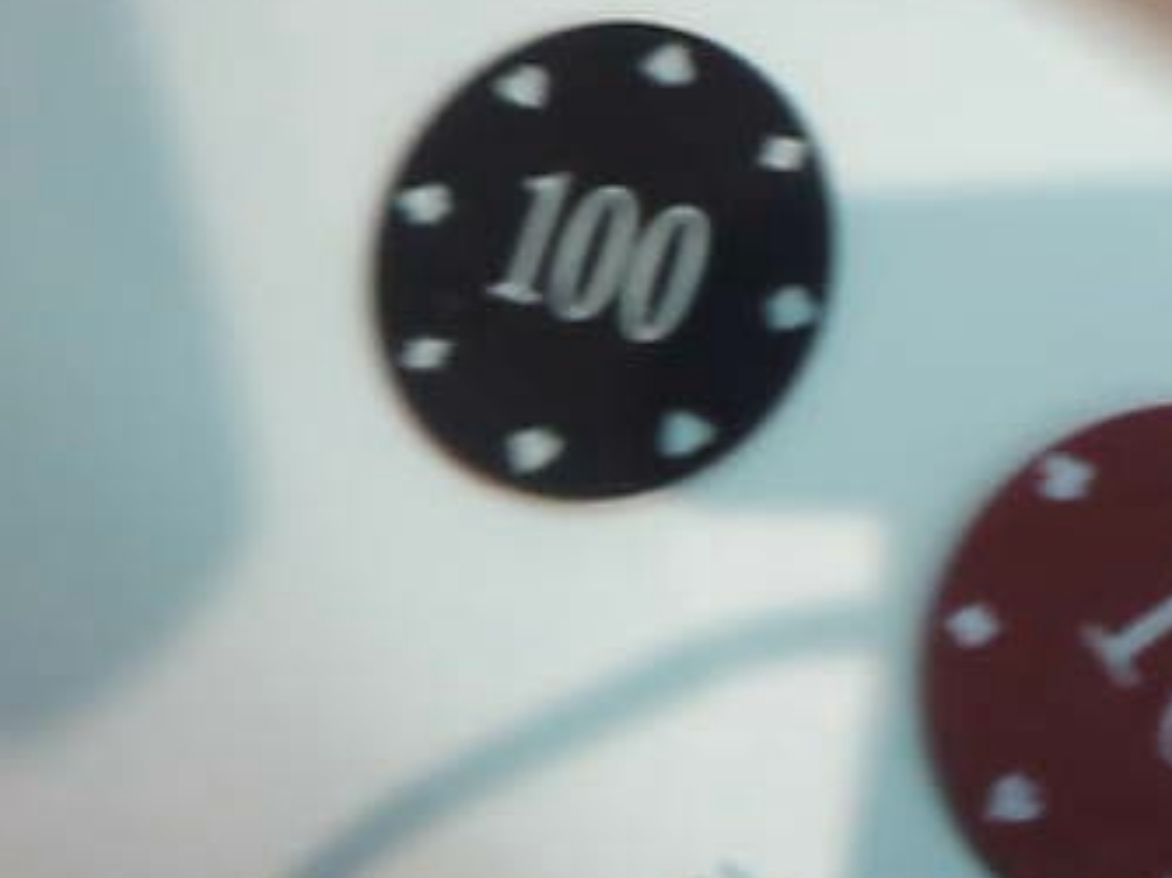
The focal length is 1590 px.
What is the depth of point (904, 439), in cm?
11.9
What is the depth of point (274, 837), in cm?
12.6
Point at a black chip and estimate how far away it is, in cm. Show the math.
Location: (606, 218)
Opposite edges: (566, 33), (639, 492)
Size in the image = sqrt((639 - 566)^2 + (492 - 33)^2) = 465 px
Physical size: about 3.8 cm
Depth = focal length * physical size / size in the image = 1590 * 3.8 / 465 = 13.0 cm
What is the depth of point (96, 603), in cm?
13.2
